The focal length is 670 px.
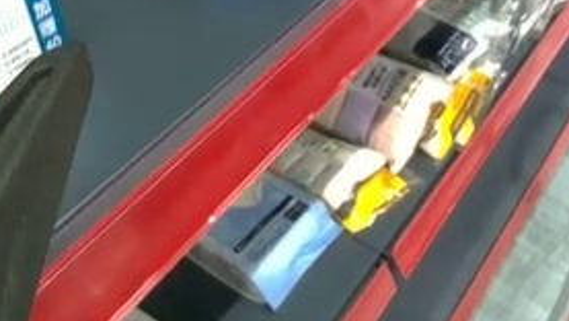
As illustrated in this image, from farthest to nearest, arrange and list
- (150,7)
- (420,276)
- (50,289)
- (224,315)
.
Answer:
(420,276) → (224,315) → (150,7) → (50,289)

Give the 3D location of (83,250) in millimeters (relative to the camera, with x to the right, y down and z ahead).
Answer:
(-78, 34, 270)

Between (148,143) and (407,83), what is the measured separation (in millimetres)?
570

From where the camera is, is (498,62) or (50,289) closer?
(50,289)

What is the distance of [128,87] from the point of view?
0.320 m

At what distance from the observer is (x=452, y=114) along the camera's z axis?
834 millimetres

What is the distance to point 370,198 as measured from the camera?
79.3 cm

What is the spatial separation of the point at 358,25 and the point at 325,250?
1.387 ft

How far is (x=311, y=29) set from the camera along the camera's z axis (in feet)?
1.131

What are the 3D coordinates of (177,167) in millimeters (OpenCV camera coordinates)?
(-45, 3, 293)

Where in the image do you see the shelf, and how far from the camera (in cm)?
(206, 40), 34.2 cm

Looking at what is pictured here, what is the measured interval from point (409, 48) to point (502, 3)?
8.36 inches

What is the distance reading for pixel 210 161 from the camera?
0.307m

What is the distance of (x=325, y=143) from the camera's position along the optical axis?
2.657 feet

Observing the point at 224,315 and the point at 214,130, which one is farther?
the point at 224,315

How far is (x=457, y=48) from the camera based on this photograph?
0.827 meters

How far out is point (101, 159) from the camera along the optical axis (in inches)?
11.47
